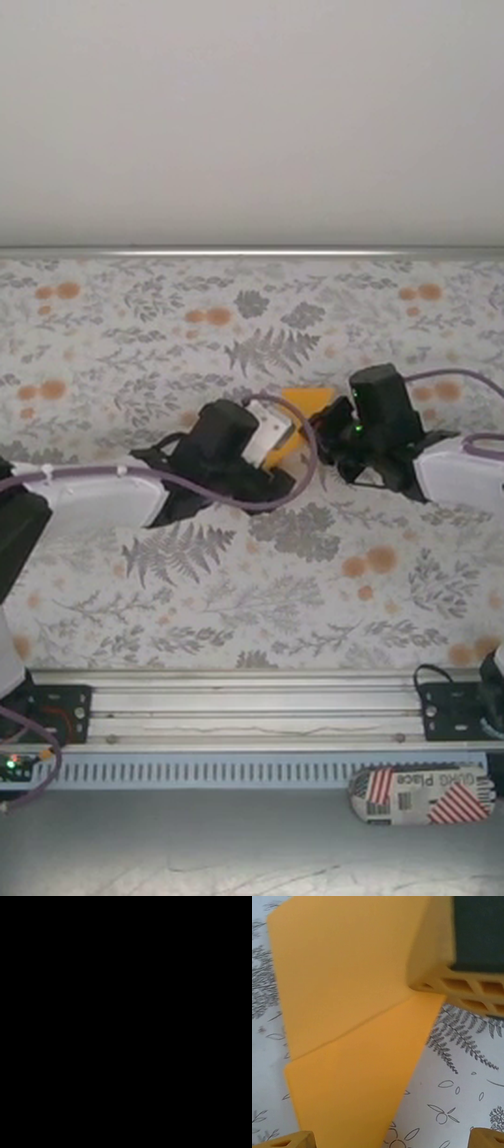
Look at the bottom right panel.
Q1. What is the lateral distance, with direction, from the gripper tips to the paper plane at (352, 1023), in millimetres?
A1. 19 mm left

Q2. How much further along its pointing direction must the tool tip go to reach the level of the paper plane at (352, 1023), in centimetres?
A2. 4 cm

